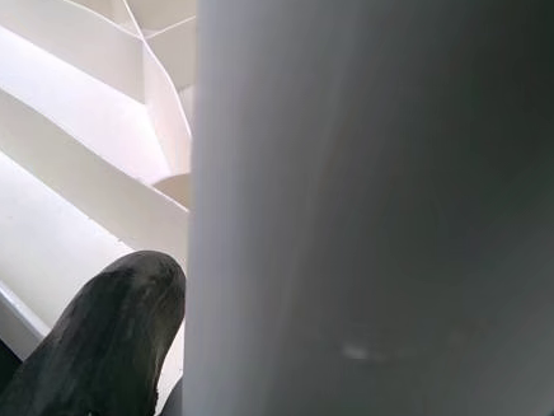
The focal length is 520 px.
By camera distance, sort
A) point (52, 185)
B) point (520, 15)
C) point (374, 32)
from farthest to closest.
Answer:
point (52, 185), point (374, 32), point (520, 15)

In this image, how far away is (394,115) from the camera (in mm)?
51

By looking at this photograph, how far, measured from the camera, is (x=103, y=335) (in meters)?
0.06

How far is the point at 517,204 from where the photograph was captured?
54 mm

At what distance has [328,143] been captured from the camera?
6.7cm

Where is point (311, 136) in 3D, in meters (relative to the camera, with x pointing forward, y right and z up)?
(0.069, 0.004, 0.010)

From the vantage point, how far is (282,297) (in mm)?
64

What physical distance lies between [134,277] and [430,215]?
0.04 metres

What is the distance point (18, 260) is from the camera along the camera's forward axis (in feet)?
0.50

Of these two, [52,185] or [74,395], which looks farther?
[52,185]

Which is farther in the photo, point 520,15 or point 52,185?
point 52,185

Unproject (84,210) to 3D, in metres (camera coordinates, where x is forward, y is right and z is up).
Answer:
(0.176, -0.069, -0.001)

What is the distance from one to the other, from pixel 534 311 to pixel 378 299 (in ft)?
0.06

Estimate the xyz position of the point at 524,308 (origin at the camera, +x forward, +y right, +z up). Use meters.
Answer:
(0.060, 0.028, -0.011)

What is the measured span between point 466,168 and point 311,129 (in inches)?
0.91

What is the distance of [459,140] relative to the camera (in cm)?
5.2

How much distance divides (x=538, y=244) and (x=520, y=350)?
0.01 m

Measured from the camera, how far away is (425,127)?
52mm

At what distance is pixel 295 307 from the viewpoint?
6.3cm

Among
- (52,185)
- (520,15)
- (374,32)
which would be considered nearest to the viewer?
(520,15)

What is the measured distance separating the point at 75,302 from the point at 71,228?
10.7cm

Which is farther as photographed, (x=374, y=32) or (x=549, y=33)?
(x=374, y=32)
